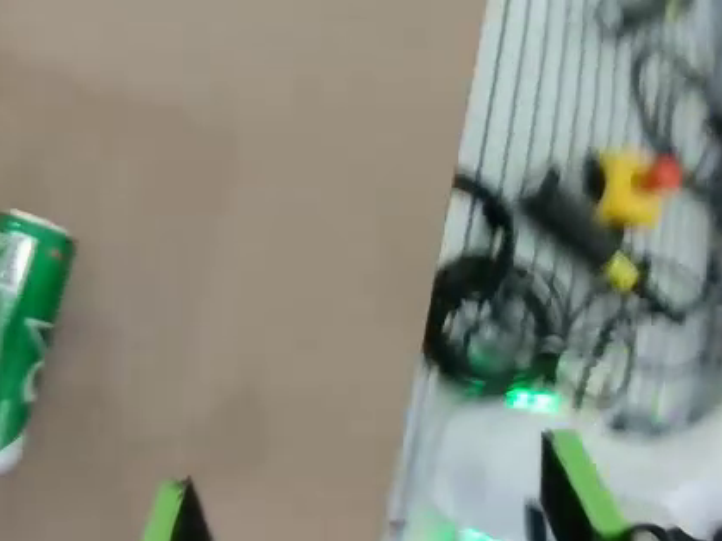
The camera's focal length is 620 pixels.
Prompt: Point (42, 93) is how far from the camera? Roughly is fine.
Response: 0.33 m

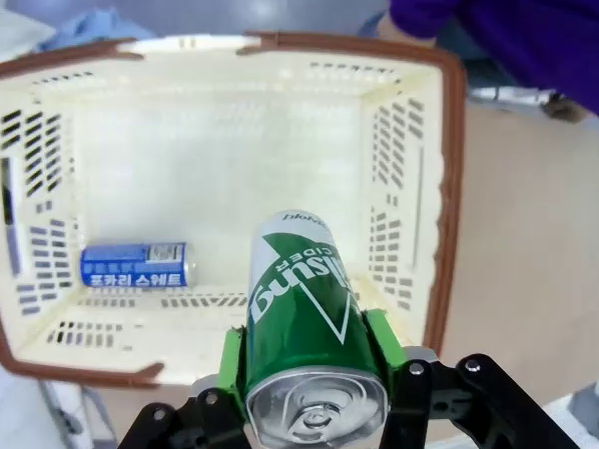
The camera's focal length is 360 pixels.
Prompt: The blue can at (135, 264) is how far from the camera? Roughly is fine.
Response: 0.37 m

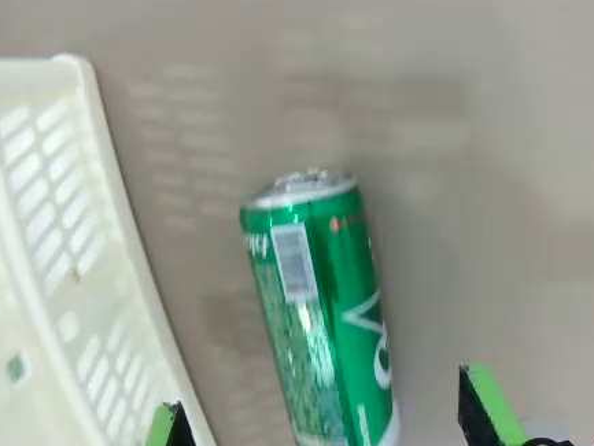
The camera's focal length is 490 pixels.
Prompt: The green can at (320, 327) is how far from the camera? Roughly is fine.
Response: 0.19 m

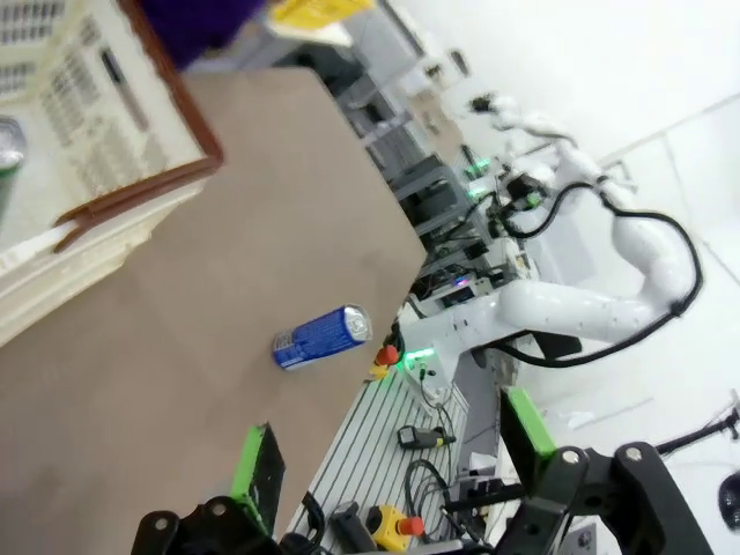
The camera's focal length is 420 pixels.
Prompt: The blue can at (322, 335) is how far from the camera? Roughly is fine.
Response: 0.48 m

